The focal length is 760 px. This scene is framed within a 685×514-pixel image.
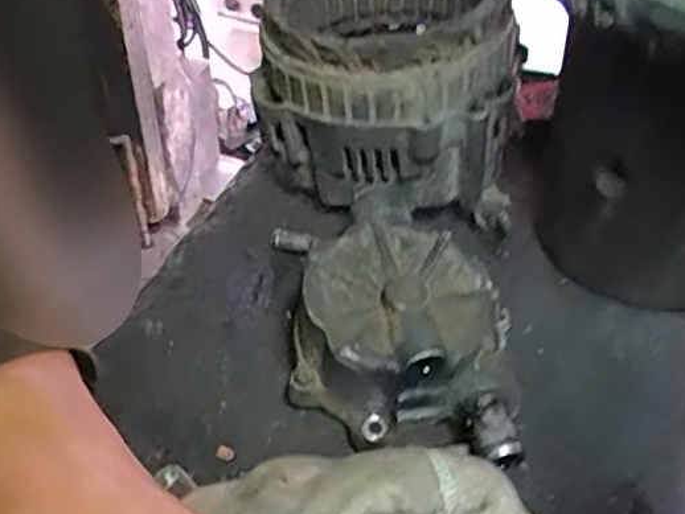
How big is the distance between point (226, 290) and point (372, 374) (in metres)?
0.124

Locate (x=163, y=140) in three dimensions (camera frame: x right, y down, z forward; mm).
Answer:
(-379, -246, 1585)

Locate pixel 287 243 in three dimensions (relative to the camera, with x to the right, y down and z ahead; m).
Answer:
(-0.029, -0.007, 0.402)

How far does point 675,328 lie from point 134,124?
49.69 inches

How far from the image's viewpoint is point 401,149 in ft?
1.234

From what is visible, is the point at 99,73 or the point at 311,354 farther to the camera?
the point at 99,73

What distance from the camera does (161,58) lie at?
151.0 cm

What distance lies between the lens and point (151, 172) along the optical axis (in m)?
1.583

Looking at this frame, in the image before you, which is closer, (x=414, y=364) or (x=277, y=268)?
(x=414, y=364)

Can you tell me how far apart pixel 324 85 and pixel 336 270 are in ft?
0.332

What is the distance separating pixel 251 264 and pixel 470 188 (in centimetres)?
12.4

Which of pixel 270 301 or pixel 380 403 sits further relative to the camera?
pixel 270 301

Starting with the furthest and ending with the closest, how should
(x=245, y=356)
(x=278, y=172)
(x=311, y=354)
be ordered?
(x=278, y=172)
(x=245, y=356)
(x=311, y=354)

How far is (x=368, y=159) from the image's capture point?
1.265 feet

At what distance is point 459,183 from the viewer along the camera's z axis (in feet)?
1.322

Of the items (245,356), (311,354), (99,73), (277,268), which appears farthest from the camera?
(99,73)

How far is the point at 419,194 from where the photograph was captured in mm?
402

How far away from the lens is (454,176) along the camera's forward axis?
0.398 metres

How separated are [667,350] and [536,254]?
79 millimetres

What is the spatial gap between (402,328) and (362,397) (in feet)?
0.113

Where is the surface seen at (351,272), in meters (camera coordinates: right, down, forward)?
(0.003, 0.006, 0.309)

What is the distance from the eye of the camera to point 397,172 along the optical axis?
0.387 m

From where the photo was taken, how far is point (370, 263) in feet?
1.038
